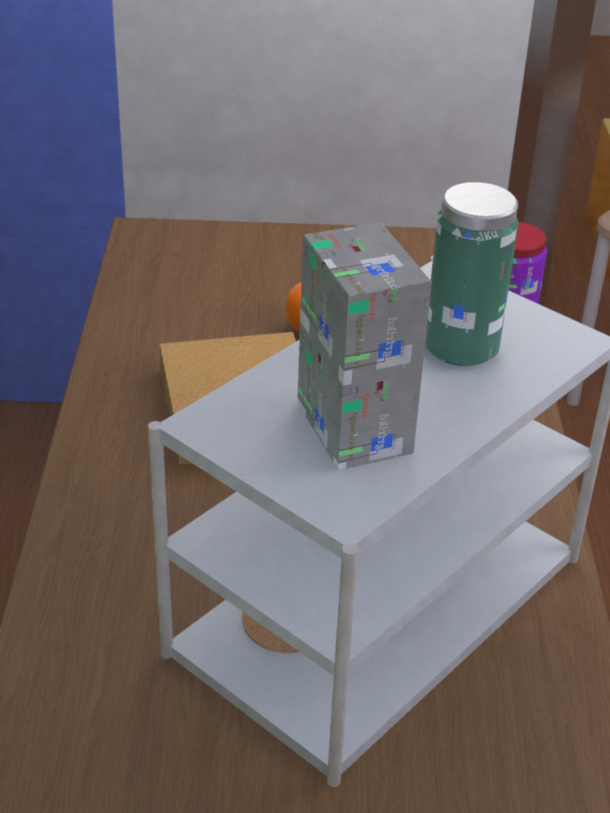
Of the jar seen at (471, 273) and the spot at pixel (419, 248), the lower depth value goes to the jar seen at (471, 273).
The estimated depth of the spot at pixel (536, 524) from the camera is 55 inches.
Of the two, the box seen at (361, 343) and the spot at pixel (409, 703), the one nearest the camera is the box seen at (361, 343).
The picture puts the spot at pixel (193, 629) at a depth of 49 inches.
